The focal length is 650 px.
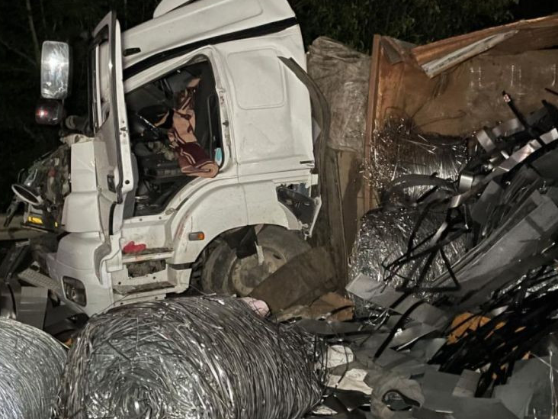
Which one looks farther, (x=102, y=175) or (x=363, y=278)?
(x=102, y=175)

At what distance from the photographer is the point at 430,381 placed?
3226mm

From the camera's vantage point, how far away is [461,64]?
5.44 m

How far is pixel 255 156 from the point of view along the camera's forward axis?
16.9 feet

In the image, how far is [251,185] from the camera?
517 cm

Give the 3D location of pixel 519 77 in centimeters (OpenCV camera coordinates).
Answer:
(199, -109, 539)

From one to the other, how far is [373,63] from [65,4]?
4.77 meters

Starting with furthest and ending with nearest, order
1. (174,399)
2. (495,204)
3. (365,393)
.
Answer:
(495,204)
(365,393)
(174,399)

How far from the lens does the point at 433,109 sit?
18.3 feet

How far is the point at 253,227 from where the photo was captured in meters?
5.31

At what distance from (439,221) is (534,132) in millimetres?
1000

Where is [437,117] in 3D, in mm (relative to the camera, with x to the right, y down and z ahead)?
(1366, -788, 5585)

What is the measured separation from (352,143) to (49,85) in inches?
93.4

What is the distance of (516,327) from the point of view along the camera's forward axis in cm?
349

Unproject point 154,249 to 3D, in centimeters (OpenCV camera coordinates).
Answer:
(-96, 31, 498)

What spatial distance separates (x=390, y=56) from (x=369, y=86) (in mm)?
288

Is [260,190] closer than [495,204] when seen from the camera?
No

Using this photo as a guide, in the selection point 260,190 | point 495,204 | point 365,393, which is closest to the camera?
point 365,393

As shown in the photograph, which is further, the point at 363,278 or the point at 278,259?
the point at 278,259

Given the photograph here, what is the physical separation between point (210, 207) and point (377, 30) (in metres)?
4.12

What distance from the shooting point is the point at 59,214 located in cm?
543

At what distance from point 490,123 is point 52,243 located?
4.06 meters

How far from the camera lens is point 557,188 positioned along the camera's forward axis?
417 cm
